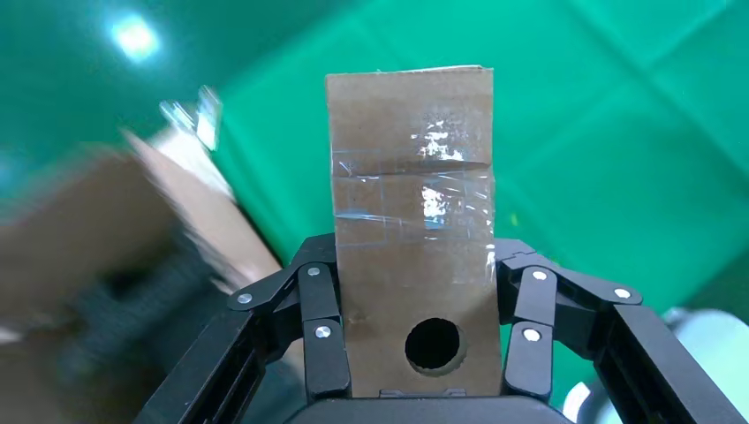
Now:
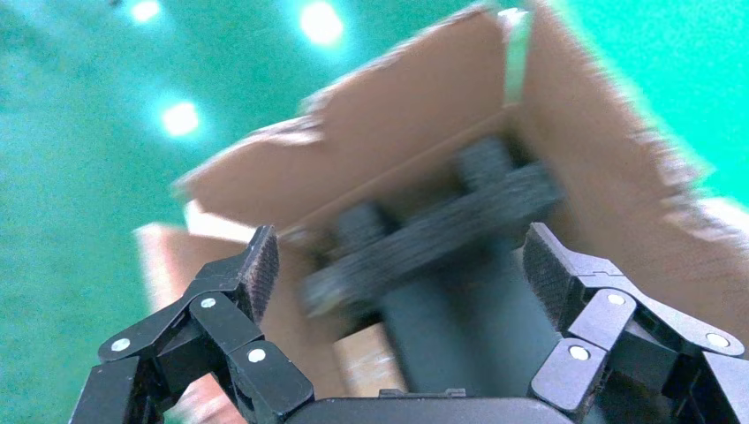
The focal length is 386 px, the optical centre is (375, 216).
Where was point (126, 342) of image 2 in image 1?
on the gripper
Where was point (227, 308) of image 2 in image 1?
on the gripper
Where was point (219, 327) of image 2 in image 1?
on the gripper
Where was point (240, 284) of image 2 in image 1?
on the gripper
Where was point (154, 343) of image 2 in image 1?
on the gripper
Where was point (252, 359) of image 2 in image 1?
on the gripper
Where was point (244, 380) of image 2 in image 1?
on the gripper
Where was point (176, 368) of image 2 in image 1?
on the gripper
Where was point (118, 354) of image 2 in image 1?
on the gripper
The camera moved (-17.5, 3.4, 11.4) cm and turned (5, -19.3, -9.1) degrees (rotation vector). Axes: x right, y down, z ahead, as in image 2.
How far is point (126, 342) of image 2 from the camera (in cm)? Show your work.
In image 1: it moves with the camera, so can't triangulate
Depth by eye ≈ 9.4 cm
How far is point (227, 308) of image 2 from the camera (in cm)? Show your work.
In image 1: it moves with the camera, so can't triangulate
Depth by eye ≈ 10.2 cm
